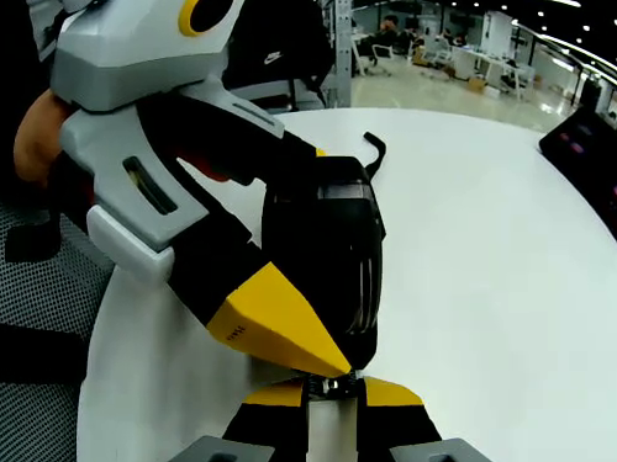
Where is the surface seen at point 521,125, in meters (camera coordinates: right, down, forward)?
(2.254, -1.227, 1.964)

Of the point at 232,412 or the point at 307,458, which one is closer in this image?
the point at 307,458

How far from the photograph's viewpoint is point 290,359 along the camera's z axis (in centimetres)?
8.0

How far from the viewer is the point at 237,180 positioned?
15.1 centimetres

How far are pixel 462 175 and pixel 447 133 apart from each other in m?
0.11

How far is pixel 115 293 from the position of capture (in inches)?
6.99

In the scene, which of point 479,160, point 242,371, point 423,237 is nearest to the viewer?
point 242,371

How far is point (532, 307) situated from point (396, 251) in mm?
111

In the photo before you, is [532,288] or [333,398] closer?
[333,398]

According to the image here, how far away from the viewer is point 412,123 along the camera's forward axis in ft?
1.07

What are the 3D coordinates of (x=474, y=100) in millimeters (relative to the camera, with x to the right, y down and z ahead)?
(1942, -1641, 2405)

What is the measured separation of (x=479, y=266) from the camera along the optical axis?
15.6cm

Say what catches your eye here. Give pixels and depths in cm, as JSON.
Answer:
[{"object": "blade", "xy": [333, 383], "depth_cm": 10.8}]

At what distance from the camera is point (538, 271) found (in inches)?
5.67

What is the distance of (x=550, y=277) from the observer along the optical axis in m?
0.14

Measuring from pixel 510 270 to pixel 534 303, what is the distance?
0.108 feet

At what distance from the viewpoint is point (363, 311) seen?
93 millimetres

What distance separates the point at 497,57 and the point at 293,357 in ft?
16.75
